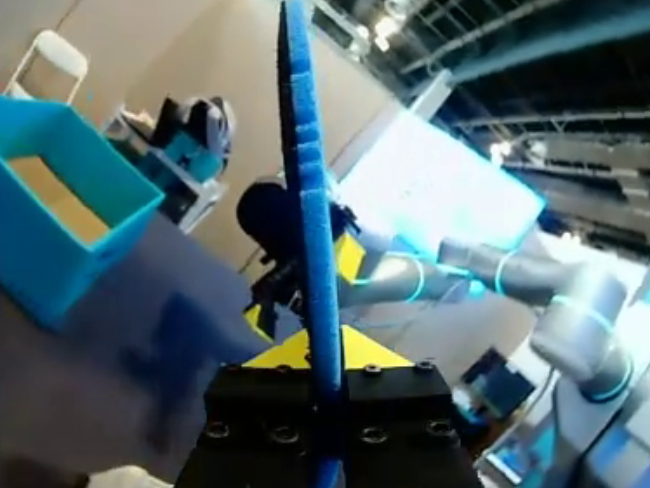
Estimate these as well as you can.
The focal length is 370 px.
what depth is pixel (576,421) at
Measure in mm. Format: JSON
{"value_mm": 556}

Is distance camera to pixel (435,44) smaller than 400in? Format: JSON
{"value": true}

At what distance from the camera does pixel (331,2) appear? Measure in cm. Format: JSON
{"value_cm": 552.8}

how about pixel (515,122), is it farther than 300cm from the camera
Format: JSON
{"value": true}

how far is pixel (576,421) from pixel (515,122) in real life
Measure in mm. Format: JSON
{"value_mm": 6002}

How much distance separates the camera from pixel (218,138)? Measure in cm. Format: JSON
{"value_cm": 177.4}

